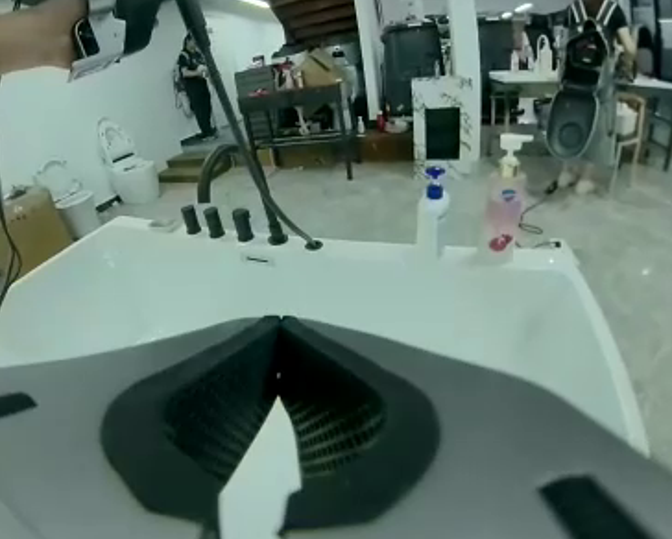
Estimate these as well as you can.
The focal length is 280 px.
Which one is more in the foreground, the black tap fittings at (x=213, y=220) or the spot at (x=458, y=194)? -> black tap fittings at (x=213, y=220)
Roughly how far is the spot at (x=37, y=277) from the black tap fittings at (x=213, y=220) in the actual scene in m? Just the number. -> 0.666
Work out which of the spot at (x=244, y=59) and the spot at (x=37, y=277) is closer to the camera. -> spot at (x=37, y=277)
